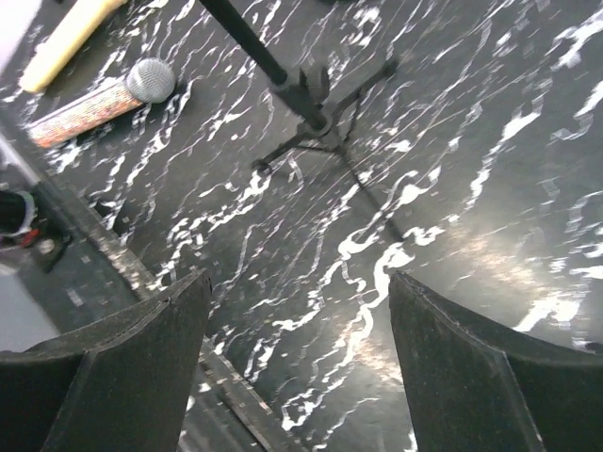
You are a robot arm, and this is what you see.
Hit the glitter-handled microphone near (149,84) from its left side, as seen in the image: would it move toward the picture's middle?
yes
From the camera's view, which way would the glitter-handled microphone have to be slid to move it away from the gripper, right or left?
left
